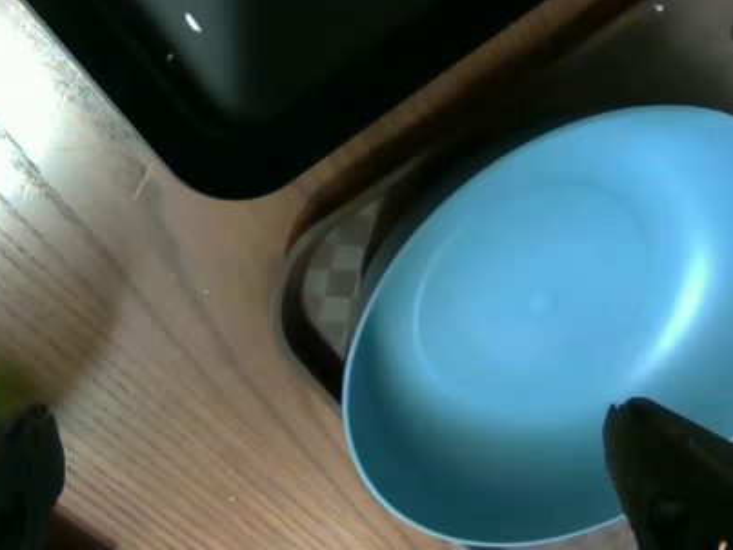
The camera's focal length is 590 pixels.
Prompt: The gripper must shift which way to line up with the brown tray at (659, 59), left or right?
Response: My answer: right.

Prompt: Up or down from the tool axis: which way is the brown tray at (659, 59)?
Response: Go up.

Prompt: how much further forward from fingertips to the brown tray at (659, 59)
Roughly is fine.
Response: About 17 cm along the axis.

